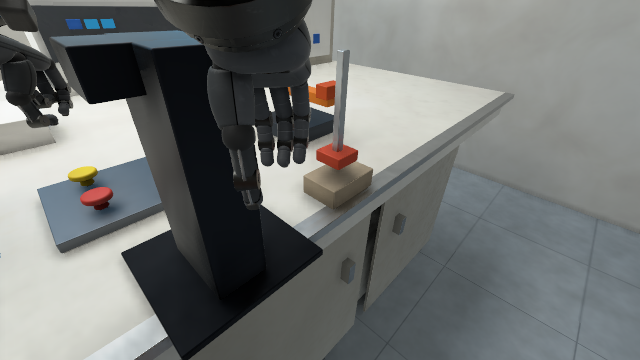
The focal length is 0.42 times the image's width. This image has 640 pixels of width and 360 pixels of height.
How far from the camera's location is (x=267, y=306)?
2.182 ft

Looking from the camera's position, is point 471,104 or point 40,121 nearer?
point 40,121

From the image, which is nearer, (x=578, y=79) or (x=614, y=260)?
(x=614, y=260)

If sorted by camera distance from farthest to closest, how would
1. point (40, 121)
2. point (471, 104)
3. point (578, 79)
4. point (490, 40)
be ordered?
point (490, 40) > point (578, 79) > point (471, 104) > point (40, 121)

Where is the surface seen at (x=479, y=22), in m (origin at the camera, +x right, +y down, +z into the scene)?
(1.162, -1.148, 2.036)

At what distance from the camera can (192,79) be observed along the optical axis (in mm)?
215

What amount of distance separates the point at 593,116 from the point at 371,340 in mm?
1987

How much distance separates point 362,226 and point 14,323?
747 millimetres

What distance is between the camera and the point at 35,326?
0.318 metres

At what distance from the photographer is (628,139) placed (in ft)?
5.687

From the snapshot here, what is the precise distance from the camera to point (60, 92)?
0.365 m

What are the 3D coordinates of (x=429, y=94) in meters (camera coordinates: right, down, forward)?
(0.466, -0.364, 1.188)

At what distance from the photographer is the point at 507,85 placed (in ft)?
6.759

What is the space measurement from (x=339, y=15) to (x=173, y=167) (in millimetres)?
3055

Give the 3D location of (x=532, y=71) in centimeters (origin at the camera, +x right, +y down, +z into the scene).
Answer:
(146.9, -75.0, 193.1)

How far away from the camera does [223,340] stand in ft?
1.941

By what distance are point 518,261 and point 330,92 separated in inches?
64.84

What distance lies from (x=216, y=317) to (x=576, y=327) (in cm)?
172.3

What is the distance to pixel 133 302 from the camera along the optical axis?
0.346m

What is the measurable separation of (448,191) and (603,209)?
995 millimetres

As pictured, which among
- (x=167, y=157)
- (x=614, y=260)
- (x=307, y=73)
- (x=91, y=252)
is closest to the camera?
(x=307, y=73)

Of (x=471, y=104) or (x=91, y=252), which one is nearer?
(x=91, y=252)

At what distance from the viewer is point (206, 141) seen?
24.3 centimetres
